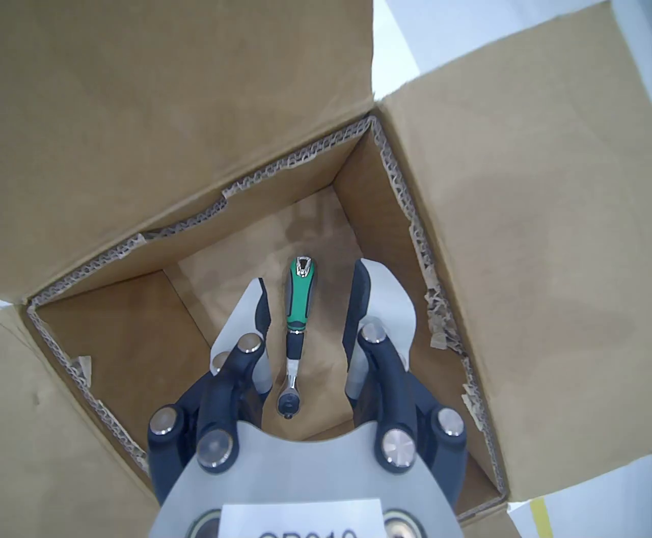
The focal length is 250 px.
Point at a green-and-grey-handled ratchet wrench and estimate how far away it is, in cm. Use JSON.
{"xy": [299, 286], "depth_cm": 27.1}
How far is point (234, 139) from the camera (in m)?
0.107
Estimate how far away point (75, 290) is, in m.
0.151
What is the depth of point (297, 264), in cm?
26.6
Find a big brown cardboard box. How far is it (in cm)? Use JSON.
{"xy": [180, 148], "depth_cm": 10.4}
